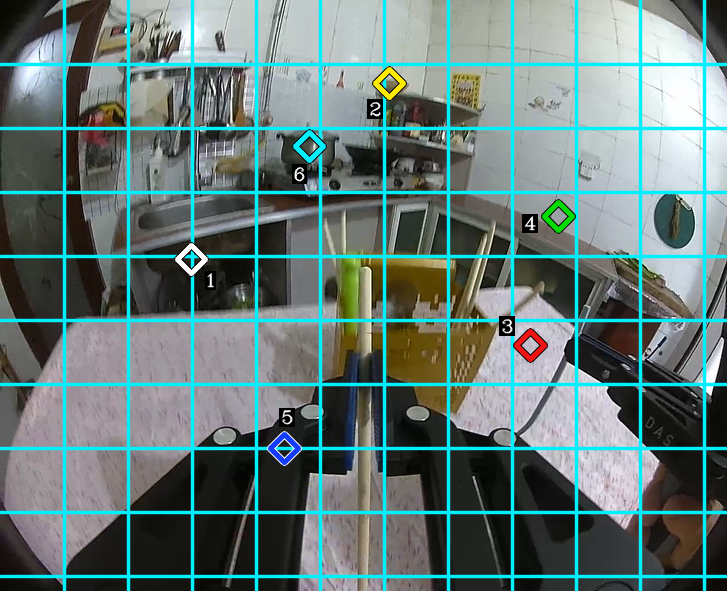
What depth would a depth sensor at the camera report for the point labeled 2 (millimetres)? About 1505 mm
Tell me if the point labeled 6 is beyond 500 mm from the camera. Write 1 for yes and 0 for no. 1
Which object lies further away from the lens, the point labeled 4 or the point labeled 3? The point labeled 4
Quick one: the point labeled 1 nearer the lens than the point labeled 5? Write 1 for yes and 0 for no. 0
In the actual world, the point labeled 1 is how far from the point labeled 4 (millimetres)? About 2005 mm
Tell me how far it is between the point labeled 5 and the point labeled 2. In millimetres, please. About 2032 mm
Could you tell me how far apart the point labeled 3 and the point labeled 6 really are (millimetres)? About 1088 mm
